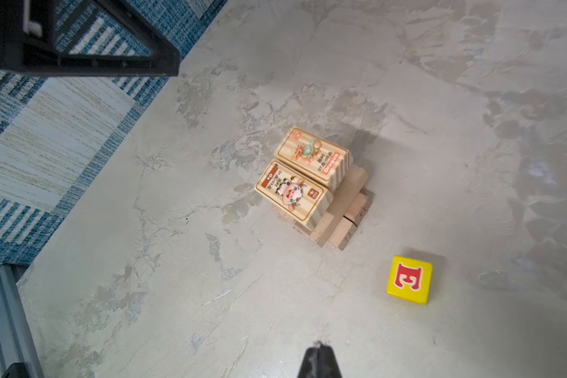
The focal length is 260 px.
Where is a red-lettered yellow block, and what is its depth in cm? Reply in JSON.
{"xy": [411, 274], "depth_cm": 19.4}
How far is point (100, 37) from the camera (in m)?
0.442
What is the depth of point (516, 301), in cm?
18.2
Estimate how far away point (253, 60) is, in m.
0.397
